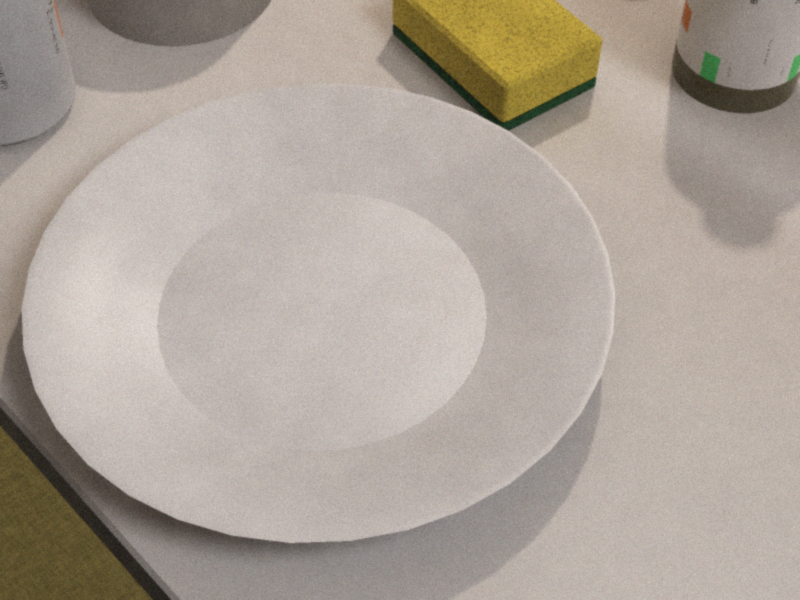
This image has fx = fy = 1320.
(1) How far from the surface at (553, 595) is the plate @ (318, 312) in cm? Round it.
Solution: 15 cm
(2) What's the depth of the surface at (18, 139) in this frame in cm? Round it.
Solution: 61 cm
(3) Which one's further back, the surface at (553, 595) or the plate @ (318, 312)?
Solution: The plate @ (318, 312)
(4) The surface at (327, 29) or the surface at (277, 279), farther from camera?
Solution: The surface at (327, 29)
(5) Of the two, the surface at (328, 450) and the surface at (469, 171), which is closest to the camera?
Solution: The surface at (328, 450)
